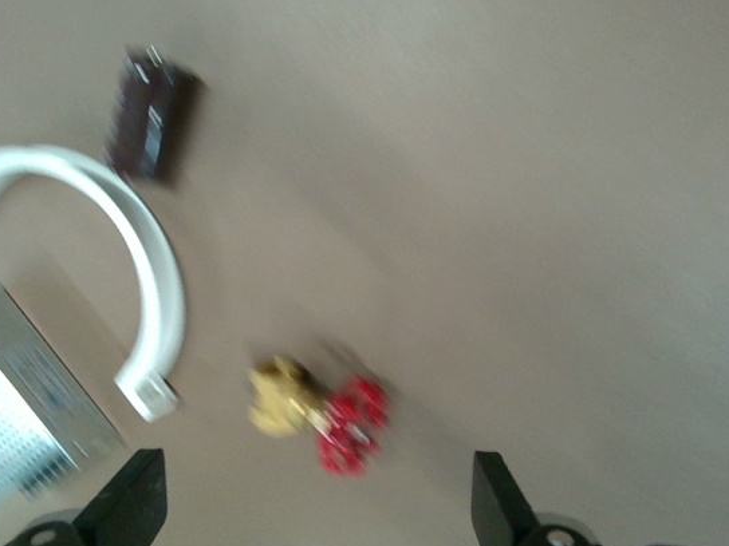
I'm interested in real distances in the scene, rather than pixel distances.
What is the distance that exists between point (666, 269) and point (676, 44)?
9.4 centimetres

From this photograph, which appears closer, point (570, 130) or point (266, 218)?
point (570, 130)

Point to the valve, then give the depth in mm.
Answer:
(345,424), 254 mm

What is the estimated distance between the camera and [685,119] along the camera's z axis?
0.720ft

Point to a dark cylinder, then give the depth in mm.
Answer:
(149, 122), 260 mm

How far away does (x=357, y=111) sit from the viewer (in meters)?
0.253

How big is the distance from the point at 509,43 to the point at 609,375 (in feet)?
0.532

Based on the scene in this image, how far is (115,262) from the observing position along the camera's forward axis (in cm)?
31.3

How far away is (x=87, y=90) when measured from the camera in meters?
0.288

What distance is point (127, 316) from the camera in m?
0.321

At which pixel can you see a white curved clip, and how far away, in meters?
(153, 270), 0.282 meters

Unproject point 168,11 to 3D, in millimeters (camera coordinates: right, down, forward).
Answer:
(-101, -134, 264)

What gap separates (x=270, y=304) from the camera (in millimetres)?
293

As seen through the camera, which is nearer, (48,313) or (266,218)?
(266,218)

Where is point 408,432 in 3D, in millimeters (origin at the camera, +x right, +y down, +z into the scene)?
(24, 90, 290)

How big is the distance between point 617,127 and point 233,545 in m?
0.340

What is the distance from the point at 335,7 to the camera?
9.58 inches

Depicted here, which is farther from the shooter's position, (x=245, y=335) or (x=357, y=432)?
(x=245, y=335)

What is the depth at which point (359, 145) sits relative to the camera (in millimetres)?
257

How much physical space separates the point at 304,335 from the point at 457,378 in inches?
3.42
